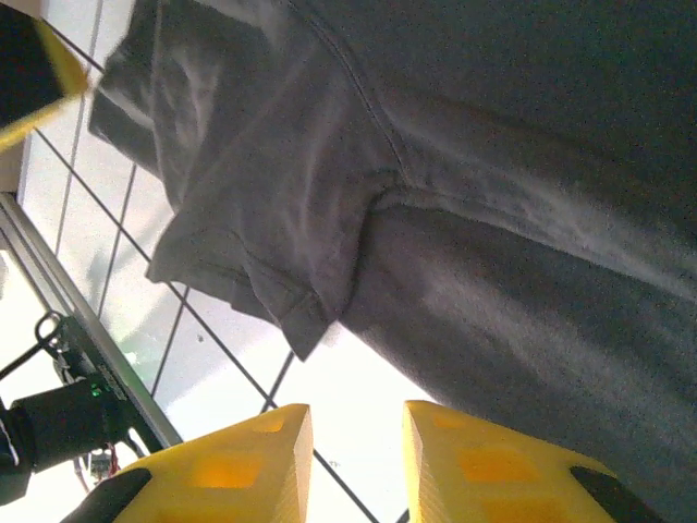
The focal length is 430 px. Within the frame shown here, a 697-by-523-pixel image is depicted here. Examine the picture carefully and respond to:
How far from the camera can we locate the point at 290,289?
0.228 metres

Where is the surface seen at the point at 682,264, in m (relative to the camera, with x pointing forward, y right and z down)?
(0.133, 0.105, -0.001)

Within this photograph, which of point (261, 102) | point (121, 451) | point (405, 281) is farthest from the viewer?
point (121, 451)

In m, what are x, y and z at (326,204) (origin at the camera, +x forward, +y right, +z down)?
(0.203, -0.010, -0.029)

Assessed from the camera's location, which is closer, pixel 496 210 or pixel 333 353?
pixel 496 210

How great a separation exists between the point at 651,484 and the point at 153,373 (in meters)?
0.328

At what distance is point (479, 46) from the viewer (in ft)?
0.539

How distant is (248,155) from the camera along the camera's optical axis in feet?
0.744

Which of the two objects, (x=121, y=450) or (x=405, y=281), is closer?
(x=405, y=281)

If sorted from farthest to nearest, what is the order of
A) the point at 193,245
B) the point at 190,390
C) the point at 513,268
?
the point at 190,390 > the point at 193,245 > the point at 513,268

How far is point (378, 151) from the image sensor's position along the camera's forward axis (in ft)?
0.612

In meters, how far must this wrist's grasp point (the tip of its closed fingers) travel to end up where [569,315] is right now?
0.101

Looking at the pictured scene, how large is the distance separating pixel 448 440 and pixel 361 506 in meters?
0.186

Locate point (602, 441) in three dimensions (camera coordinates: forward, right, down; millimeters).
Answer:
(153, 91, 63)

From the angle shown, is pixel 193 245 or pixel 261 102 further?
pixel 193 245

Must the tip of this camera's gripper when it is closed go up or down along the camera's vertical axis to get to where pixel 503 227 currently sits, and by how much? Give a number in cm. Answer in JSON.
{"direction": "up", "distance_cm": 4.9}

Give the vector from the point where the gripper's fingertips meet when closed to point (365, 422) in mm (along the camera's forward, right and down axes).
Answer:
(129, 7, 46)

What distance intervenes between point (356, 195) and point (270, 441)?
13.9 cm

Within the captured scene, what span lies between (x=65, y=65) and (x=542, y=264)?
0.228 m

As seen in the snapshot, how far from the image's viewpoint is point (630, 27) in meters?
0.137

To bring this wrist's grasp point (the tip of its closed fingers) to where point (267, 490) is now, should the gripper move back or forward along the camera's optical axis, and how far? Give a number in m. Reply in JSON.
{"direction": "back", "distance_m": 0.034}

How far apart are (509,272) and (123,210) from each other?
0.307m

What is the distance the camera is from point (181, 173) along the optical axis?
0.268 meters

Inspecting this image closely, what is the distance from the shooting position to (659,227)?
0.451 ft

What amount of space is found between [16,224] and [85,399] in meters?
0.262

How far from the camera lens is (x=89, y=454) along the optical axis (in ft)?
1.288

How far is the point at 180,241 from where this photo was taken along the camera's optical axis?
25.4 cm
